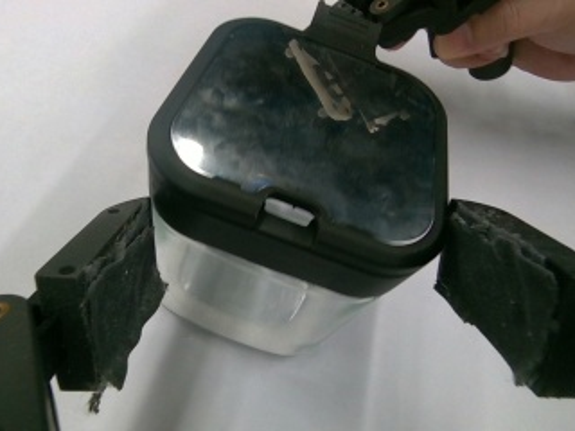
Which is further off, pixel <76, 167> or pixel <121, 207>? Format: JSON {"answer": "pixel <76, 167>"}
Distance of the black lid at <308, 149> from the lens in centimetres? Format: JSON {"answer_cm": 10.0}
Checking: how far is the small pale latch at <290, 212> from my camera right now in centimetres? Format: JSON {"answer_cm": 9.0}
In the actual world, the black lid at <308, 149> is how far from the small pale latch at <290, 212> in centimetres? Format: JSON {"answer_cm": 2.0}
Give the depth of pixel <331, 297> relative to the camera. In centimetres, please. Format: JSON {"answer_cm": 10.5}
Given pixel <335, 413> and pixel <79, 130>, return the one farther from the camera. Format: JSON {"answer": "pixel <79, 130>"}
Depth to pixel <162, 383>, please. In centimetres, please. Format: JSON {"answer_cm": 13.5}
